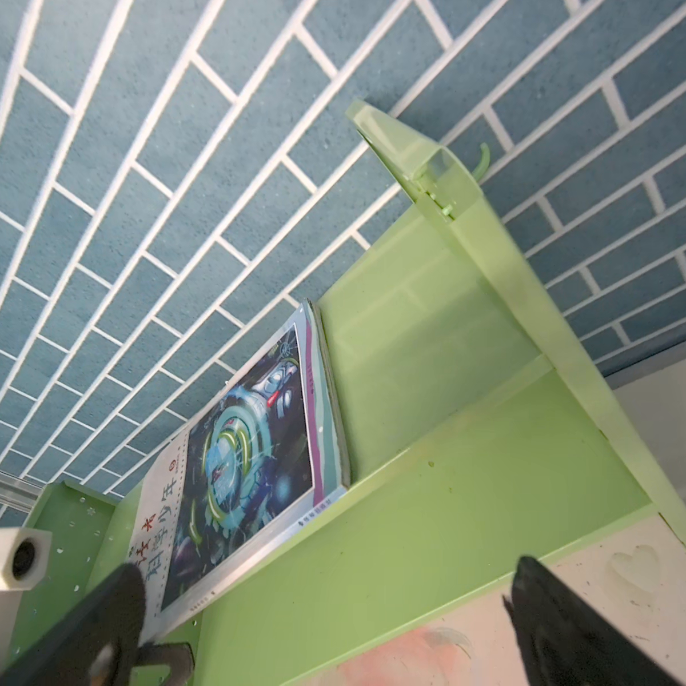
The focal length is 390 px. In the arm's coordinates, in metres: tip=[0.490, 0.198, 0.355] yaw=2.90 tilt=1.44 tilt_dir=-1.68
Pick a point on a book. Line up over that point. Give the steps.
Book: pixel (252, 470)
Where the gripper would land: below the image
Gap right in the image ~ -0.122 m
Gap up in the image ~ 0.122 m
Image right, in the arm's axes = (cos(yaw), sin(yaw)) = (cos(2.90), sin(2.90)) = (-0.971, 0.239)
Image up, in the arm's axes = (-sin(yaw), cos(yaw)) = (-0.239, -0.971)
Move = gap right * image right + gap up * image up = -0.122 * (-0.971, 0.239) + 0.122 * (-0.239, -0.971) = (0.089, -0.148) m
Goal = tip + move = (0.490, 0.198) + (0.089, -0.148) = (0.579, 0.050) m
Length of the move = sqrt(0.089**2 + (-0.148)**2) = 0.173 m
Lined up to begin with (within 0.02 m)? 0.173 >= 0.02, so no
